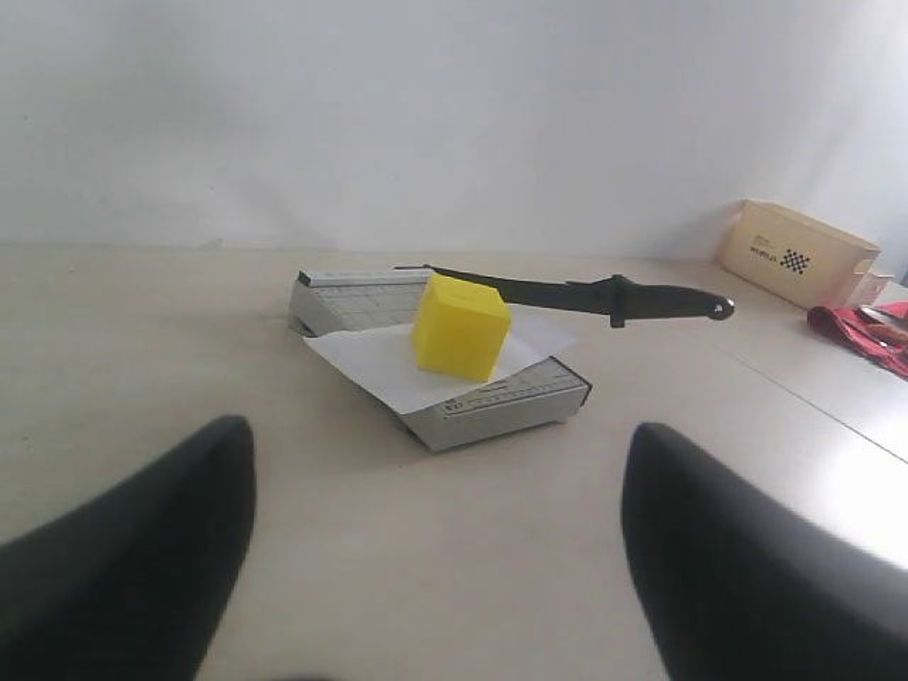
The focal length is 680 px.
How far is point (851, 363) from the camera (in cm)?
104.3
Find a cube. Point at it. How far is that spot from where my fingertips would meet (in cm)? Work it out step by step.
Where the fingertips would meet: at (442, 469), depth ≈ 12.1 cm
Cube: at (461, 327), depth ≈ 53.2 cm
Forward = object depth − fingertip depth = 53.2 − 12.1 = 41.1 cm
Right of the fingertips ≈ 1.4 cm
Down from the fingertips ≈ -1.5 cm
Straight-line distance = √(forward² + right² + down²) = √(41.1² + 1.4² + (-1.5)²) = 41.2 cm
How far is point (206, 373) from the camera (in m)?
0.520
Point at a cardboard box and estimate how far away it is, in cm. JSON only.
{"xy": [796, 251], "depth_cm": 136.0}
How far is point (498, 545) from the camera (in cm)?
44.7
